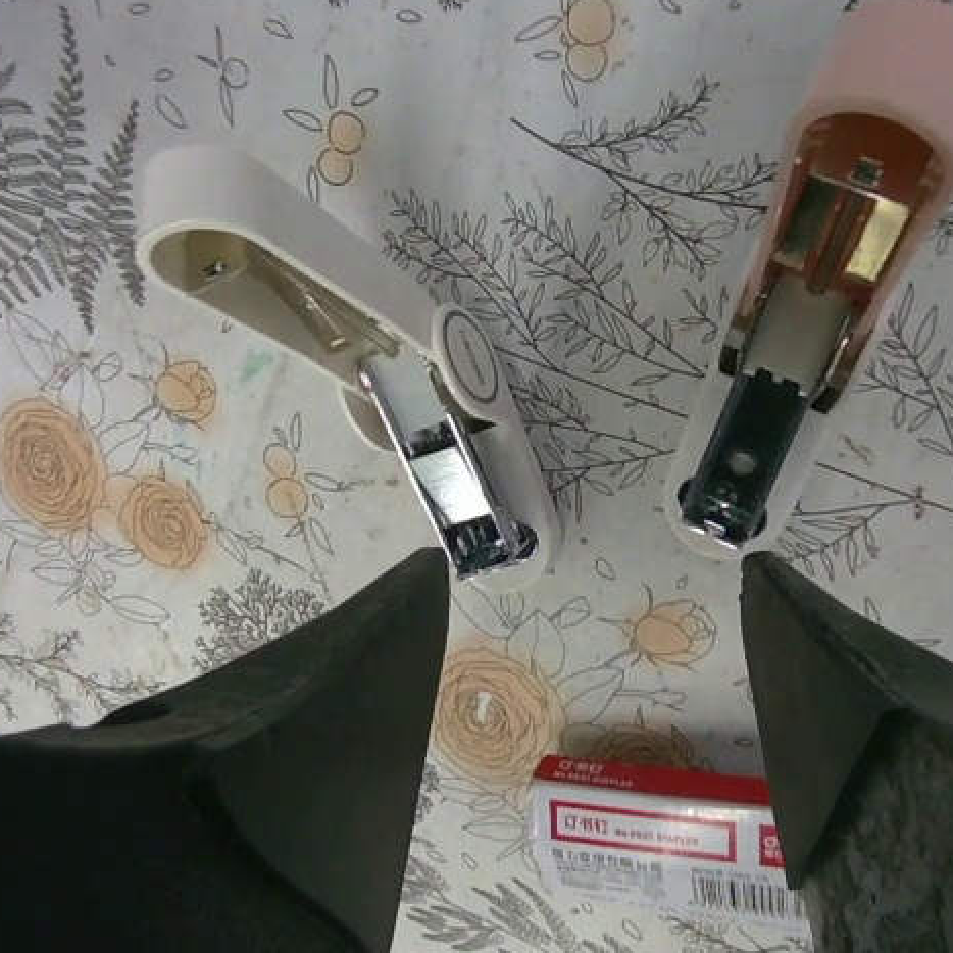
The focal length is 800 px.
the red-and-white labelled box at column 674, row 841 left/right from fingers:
right 0.018 metres
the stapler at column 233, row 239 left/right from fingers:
left 0.057 metres
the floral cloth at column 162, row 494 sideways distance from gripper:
left 0.120 metres
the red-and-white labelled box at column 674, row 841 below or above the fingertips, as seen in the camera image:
below
